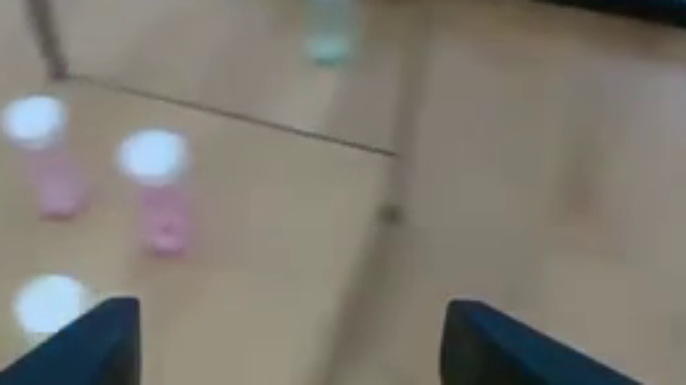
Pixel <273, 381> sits 14.2 inches from the camera.
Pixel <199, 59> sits 21.9 inches from the camera.
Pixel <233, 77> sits 21.5 inches from the camera.
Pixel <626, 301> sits 17.8 inches from the camera.
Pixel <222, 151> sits 17.4 inches from the camera.
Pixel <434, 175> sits 19.7 inches from the camera.
